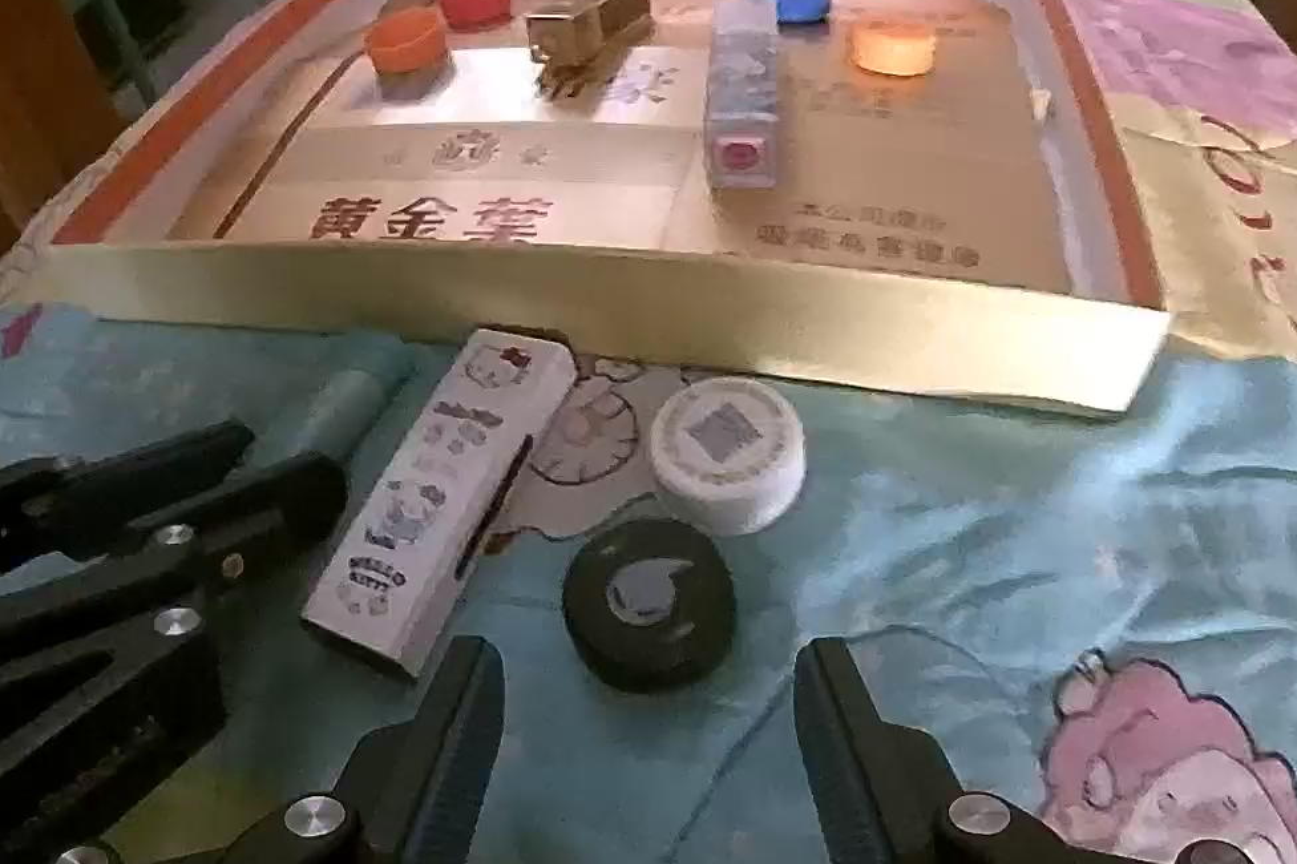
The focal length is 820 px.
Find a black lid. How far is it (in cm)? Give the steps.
Pixel: (651, 605)
Edges: (625, 520), (675, 690)
Apparent size = √((675 - 625)² + (690 - 520)²) = 177 px
Physical size ≈ 3.1 cm
Depth = focal length · physical size / apparent size = 820 · 3.1 / 177 = 14.4 cm
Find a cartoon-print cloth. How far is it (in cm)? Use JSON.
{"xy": [1069, 544], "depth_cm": 14.1}
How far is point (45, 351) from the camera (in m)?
0.216
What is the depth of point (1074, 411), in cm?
15.8
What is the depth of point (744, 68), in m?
0.211
